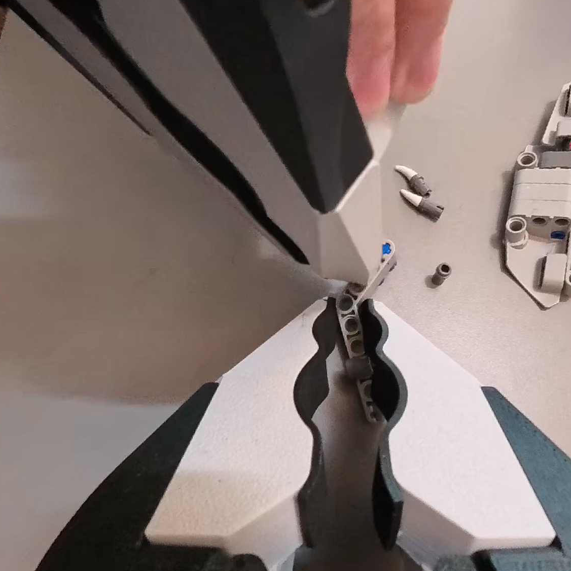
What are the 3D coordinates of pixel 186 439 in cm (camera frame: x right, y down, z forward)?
(-1.8, 3.1, 8.0)

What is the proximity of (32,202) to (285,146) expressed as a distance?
6.07 inches

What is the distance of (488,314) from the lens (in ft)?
0.486

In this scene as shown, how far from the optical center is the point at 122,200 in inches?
7.10

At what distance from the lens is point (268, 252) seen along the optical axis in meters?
0.166

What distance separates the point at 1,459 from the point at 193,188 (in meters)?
0.117

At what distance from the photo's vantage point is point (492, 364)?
140 millimetres

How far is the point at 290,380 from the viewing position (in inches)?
3.69

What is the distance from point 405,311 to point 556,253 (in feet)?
0.219

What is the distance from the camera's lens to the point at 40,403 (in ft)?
0.491

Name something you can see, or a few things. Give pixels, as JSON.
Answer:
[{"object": "grey beam", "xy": [356, 343]}]

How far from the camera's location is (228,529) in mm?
62

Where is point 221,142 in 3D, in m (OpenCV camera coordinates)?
(-0.010, -0.023, 0.077)

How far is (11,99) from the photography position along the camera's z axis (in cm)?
20.3
